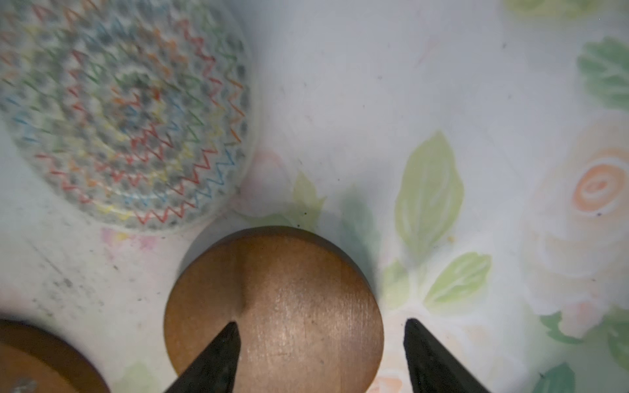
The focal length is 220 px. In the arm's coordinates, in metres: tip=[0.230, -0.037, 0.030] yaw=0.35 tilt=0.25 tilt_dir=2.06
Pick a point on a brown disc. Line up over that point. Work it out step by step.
Brown disc: at (289, 282)
Spot straight below the gripper: (318, 316)
Offset right in the picture ≈ -0.013 m
Offset up in the picture ≈ 0.016 m
Picture right, in the arm's axes = (cos(yaw), sin(yaw)) = (cos(0.35), sin(0.35)) = (0.939, 0.343)
Picture up, in the arm's axes = (-sin(yaw), cos(yaw)) = (-0.343, 0.939)
Move = offset right × picture right + offset up × picture up = -0.013 × (0.939, 0.343) + 0.016 × (-0.343, 0.939) = (-0.018, 0.011) m
Target = tip + move = (0.230, -0.037) + (-0.018, 0.011) = (0.212, -0.026) m
Length of the move = √((-0.018)² + 0.011²) = 0.021 m
Lined up before moving (within 0.02 m)? 0.021 ≥ 0.02, so no
